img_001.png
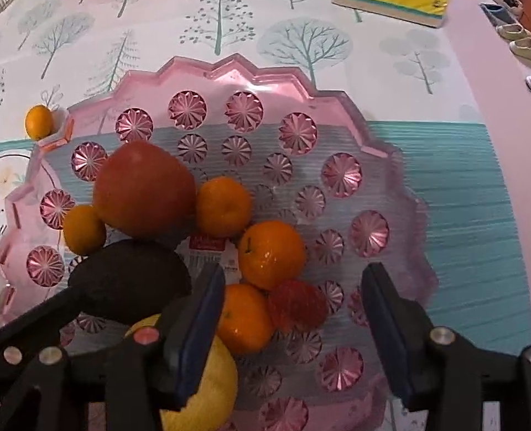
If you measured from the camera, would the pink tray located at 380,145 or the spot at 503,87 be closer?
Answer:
the pink tray located at 380,145
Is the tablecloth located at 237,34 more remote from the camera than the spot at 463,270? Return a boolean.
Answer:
true
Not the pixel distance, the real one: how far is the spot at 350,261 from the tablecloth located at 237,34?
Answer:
26.3 centimeters
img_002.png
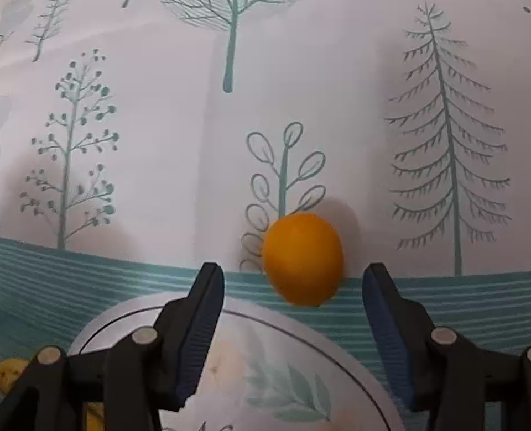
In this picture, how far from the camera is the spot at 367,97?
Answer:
14.8 centimeters
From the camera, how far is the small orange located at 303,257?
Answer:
11.9 centimeters
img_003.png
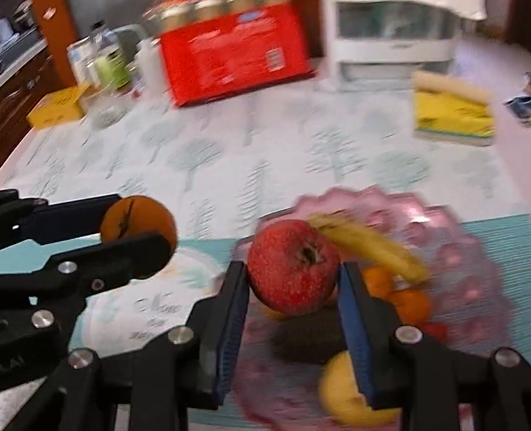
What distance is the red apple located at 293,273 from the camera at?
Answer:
10.8 centimeters
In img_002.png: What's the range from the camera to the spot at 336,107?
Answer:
15.0 centimeters
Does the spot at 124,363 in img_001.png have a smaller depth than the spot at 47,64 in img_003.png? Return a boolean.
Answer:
true
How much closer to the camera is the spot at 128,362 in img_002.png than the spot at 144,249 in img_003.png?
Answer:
6.1 centimeters
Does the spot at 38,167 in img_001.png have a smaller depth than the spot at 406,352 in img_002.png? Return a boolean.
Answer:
false
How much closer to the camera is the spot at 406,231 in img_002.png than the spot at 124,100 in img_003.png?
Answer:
58.7 centimeters
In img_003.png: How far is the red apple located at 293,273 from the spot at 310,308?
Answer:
1.4 centimeters
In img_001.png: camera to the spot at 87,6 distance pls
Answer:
36.4 centimeters
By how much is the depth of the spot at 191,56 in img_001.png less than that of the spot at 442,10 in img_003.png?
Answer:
14.4 centimeters
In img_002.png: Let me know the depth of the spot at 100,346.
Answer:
15.9 centimeters
